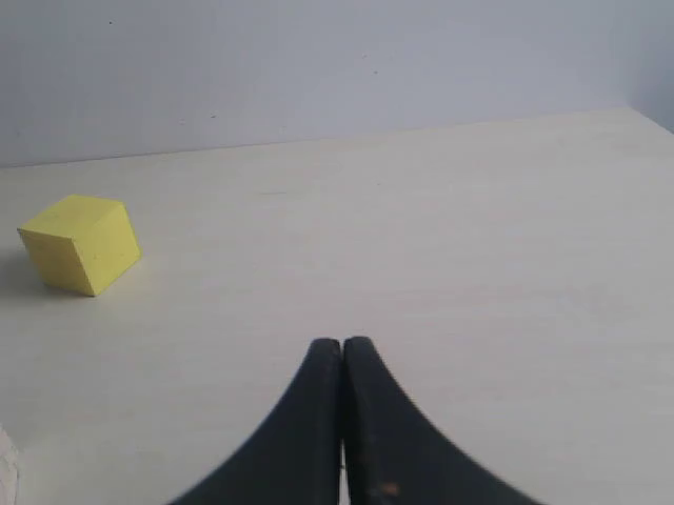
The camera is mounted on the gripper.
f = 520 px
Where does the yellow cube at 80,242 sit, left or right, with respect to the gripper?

Left.

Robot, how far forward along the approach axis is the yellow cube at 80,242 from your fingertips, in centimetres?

Around 28.9 centimetres.

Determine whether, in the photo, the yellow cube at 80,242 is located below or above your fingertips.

Above.

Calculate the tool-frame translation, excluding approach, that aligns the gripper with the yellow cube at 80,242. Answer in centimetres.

20.1 centimetres left, then 8.0 centimetres down.

